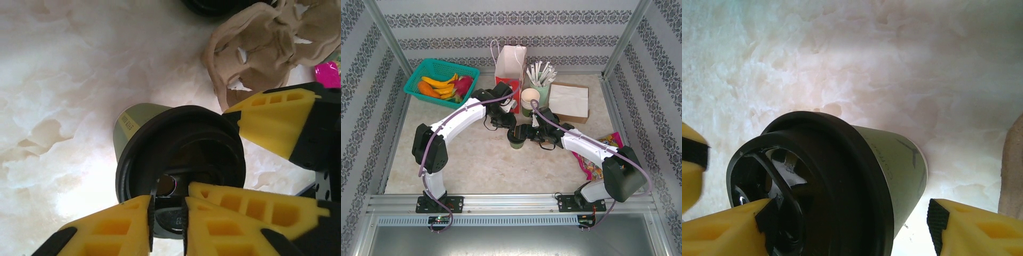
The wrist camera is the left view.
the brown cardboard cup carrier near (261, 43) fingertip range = 221 millimeters
